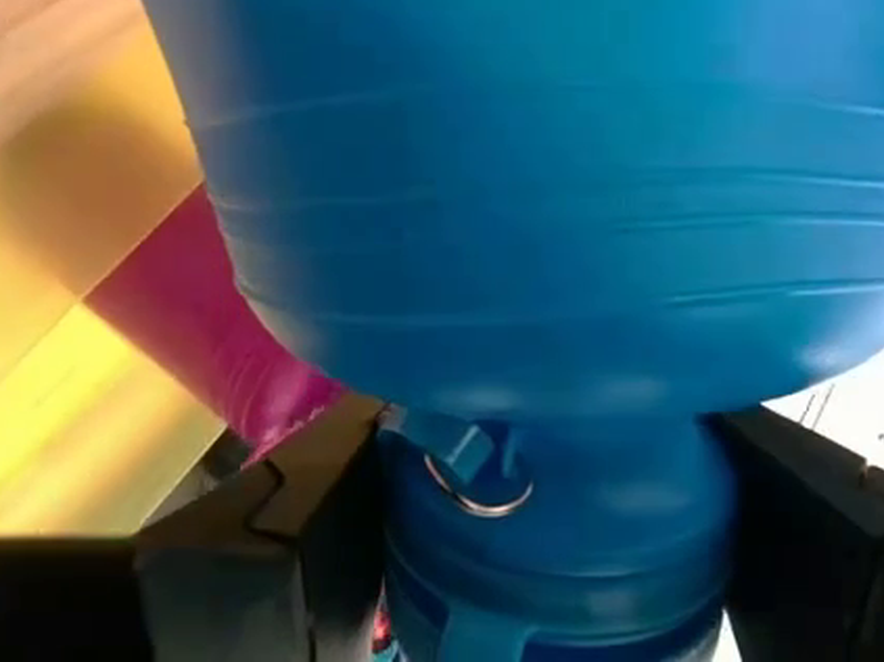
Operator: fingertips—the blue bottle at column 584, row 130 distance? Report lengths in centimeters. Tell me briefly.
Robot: I'd put it at 6.0 cm.
